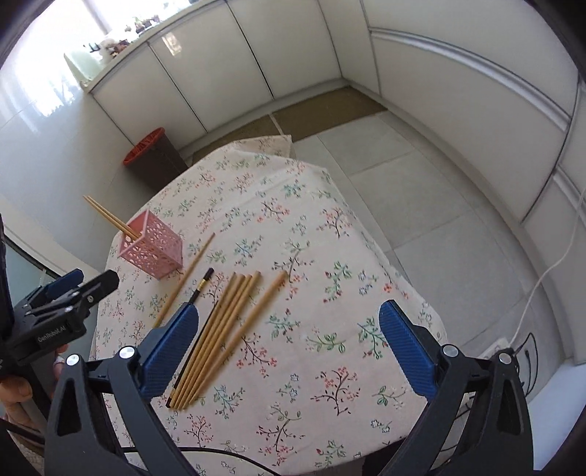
> Need depth of the point at (x=256, y=228) from the camera.
Close to 35.1 centimeters.
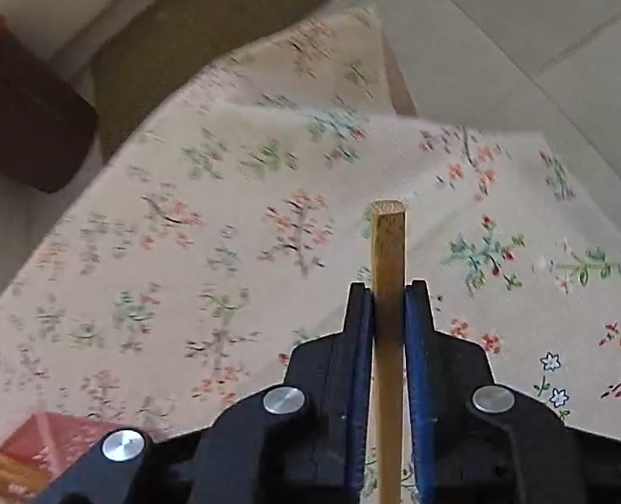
> Need depth of the point at (x=517, y=468) from the camera.
Close to 6.6 centimeters.
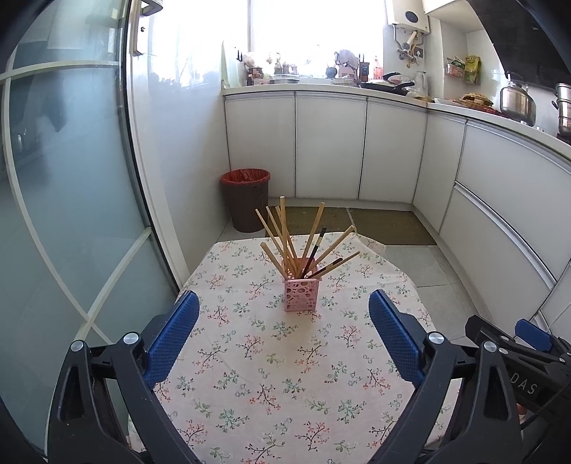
> Need depth of the point at (x=353, y=129) from the camera.
Close to 109.6 centimeters.
